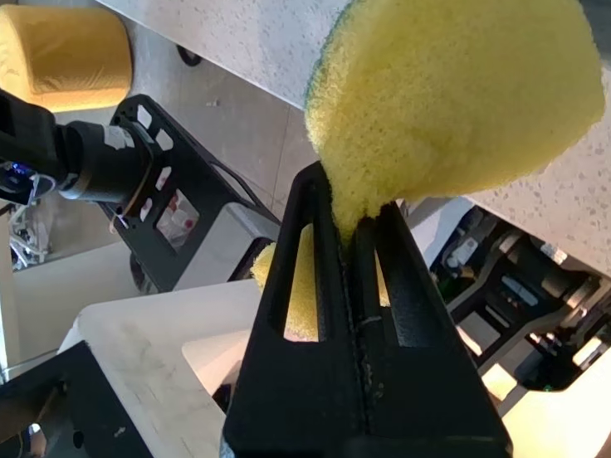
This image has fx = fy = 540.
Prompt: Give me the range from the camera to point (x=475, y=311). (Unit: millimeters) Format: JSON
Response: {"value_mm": 1008}

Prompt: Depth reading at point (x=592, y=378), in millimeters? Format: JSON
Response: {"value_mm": 945}

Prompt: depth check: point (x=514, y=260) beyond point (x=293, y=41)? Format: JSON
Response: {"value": true}

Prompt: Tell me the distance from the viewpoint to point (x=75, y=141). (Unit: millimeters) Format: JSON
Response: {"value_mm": 537}

